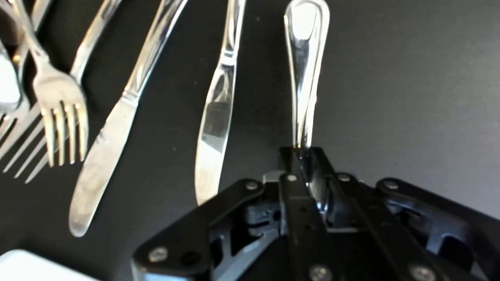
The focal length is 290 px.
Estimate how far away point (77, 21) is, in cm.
16.5
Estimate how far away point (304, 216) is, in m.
0.094
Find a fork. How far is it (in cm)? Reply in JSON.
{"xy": [59, 102], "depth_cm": 17.5}
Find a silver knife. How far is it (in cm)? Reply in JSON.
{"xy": [217, 111], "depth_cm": 18.6}
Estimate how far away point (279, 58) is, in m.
0.178
